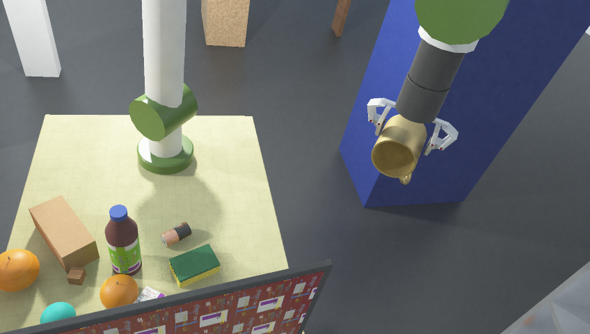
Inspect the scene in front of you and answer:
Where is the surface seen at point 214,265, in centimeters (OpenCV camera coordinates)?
(-17.0, 20.8, 87.8)

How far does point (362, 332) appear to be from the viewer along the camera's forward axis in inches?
62.47

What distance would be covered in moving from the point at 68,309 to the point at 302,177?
1.460m

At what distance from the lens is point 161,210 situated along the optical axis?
0.989 metres

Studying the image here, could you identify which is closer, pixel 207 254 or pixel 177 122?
pixel 207 254

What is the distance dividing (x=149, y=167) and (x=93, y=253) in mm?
270

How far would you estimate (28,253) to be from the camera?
2.582ft

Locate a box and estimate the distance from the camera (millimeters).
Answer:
(65, 233), 831 millimeters

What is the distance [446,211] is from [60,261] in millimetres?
1813

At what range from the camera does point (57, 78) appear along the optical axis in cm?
231.4

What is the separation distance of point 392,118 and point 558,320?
27.75 inches

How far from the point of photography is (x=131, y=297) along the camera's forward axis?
2.562 ft

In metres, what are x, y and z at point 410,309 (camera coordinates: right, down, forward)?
(0.470, 0.581, 1.698)

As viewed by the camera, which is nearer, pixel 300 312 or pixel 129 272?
pixel 300 312

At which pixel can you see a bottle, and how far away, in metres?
(123, 242), 0.773 metres

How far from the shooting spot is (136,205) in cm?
98.6

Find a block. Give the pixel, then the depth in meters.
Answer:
[76, 275], 0.813 meters

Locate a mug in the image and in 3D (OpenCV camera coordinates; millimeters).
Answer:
[396,154], at (191, -24, 779)

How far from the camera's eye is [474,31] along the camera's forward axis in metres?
0.524

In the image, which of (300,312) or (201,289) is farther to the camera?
(300,312)

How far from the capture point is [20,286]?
2.514 feet
